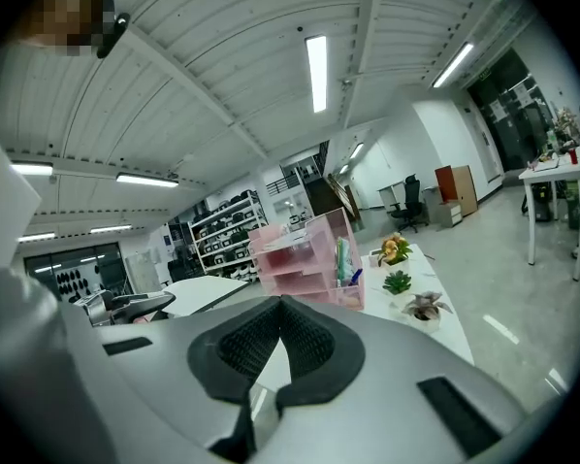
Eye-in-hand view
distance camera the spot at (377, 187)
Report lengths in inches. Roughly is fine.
Around 157 inches
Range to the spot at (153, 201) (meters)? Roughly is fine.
Around 3.07 meters
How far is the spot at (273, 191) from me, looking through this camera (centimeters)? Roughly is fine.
Around 474 centimeters
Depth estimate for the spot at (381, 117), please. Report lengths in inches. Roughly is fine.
Around 107 inches
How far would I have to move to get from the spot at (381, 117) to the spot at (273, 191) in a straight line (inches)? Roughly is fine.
Around 149 inches
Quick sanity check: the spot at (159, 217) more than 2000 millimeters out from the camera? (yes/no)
Yes
